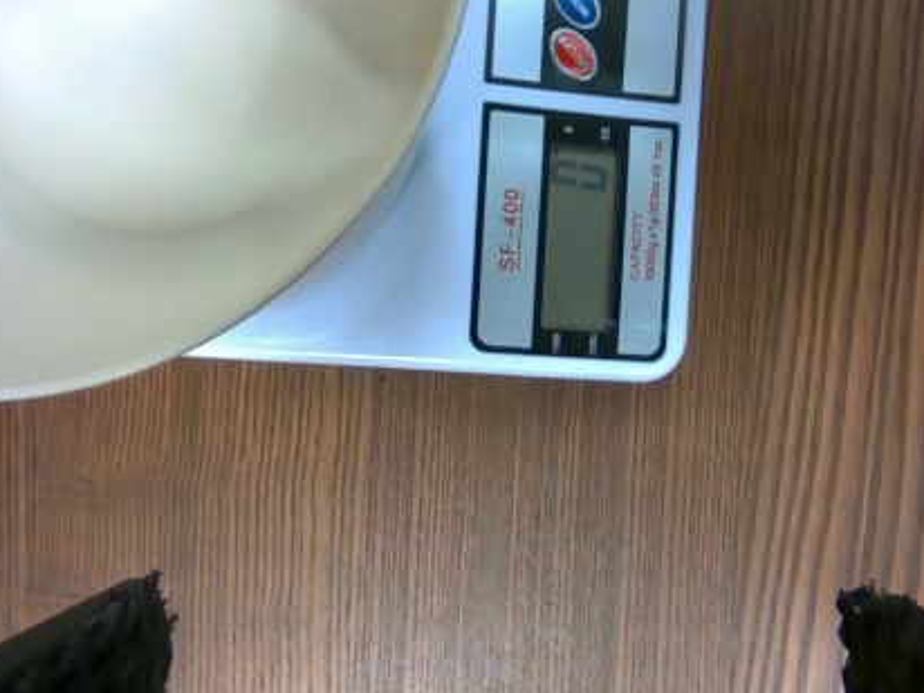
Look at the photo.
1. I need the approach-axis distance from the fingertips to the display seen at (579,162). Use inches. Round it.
5
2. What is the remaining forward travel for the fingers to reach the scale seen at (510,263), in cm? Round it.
12
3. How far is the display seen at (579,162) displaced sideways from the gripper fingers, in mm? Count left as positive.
-16
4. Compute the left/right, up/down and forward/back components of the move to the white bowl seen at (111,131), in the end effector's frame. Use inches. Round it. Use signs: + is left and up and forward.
4, 2, 5
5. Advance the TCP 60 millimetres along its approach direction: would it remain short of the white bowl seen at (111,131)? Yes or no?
Yes.
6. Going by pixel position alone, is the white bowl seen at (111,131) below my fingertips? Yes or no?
No.
